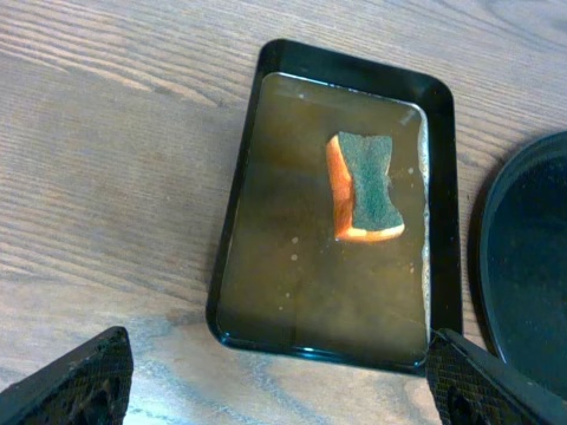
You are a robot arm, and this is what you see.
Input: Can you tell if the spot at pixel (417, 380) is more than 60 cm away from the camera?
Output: No
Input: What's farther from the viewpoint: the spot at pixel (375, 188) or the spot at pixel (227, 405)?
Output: spot at pixel (375, 188)
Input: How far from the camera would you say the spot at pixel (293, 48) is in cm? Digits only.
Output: 34.9
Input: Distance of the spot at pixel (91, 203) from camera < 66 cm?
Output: Yes
